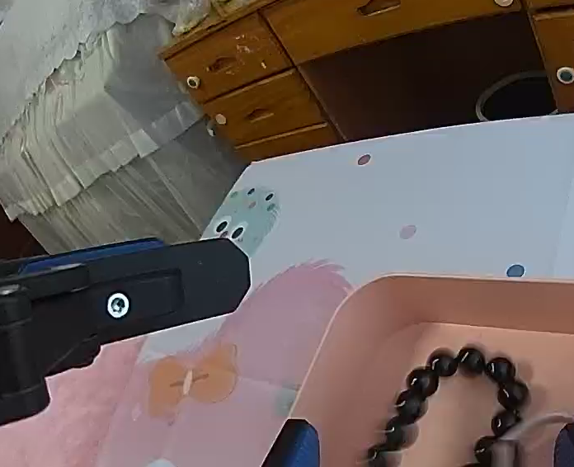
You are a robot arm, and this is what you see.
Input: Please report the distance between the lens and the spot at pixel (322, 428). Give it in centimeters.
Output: Around 25.0 cm
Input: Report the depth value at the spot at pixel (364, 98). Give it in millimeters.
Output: Around 1180 mm
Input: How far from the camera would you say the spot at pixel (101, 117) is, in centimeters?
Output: Around 133.1 cm
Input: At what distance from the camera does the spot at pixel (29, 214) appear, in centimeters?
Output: Around 207.2 cm
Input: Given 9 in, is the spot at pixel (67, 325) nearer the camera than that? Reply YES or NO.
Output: YES
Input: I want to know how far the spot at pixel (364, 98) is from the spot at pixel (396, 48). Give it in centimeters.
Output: Around 15.7 cm
